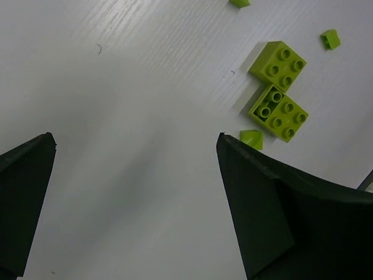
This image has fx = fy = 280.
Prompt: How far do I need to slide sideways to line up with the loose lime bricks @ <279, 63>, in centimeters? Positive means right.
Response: 11.7

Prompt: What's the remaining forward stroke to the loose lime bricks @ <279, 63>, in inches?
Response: 3.8

